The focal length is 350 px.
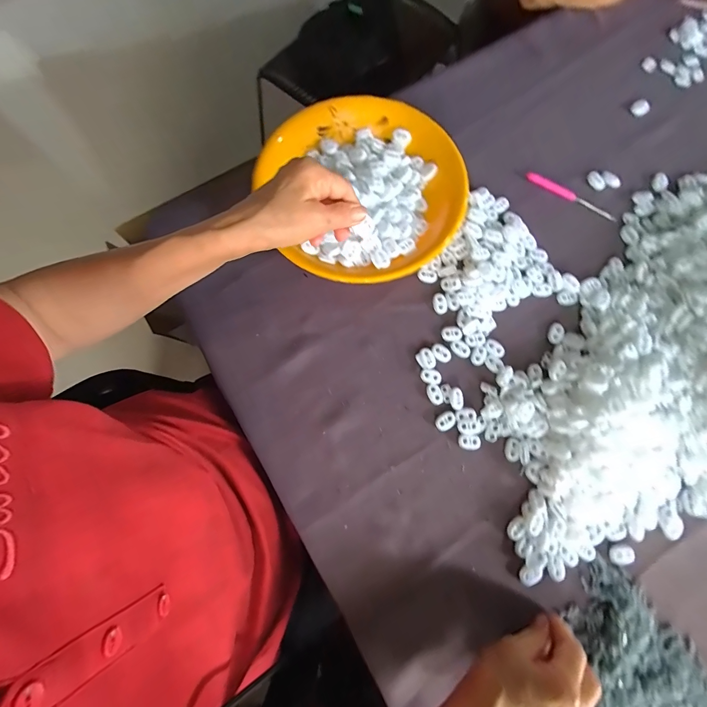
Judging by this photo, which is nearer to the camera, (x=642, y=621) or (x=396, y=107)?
(x=642, y=621)

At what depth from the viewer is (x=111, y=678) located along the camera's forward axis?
0.630 ft

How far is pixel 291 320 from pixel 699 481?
1.512ft

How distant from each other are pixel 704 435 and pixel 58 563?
0.525 meters

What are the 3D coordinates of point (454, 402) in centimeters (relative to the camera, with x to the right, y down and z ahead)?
(10.9, 5.3, 38.2)

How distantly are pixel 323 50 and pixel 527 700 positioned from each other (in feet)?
3.449

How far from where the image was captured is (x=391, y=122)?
0.444 metres

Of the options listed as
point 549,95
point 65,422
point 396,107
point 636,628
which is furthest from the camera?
point 549,95

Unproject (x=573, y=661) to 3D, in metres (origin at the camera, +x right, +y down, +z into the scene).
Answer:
(0.178, 0.249, 0.286)

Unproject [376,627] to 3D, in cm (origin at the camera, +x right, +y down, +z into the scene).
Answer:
(2.2, 26.2, 33.8)

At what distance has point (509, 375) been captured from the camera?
385 millimetres

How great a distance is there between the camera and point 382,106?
0.442m

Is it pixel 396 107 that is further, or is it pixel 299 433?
pixel 396 107

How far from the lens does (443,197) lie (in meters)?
0.419

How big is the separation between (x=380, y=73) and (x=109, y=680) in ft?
2.951

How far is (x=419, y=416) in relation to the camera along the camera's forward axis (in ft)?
1.266

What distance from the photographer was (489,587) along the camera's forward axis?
0.345 m

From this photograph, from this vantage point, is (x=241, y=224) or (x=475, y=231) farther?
(x=475, y=231)

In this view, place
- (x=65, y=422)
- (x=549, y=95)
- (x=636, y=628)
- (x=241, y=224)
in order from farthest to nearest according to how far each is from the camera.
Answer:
(x=549, y=95) → (x=636, y=628) → (x=241, y=224) → (x=65, y=422)

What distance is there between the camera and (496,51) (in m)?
0.506

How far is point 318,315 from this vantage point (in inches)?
16.13

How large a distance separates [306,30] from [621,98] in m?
0.622

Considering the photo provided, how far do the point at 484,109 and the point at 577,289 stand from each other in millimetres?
281
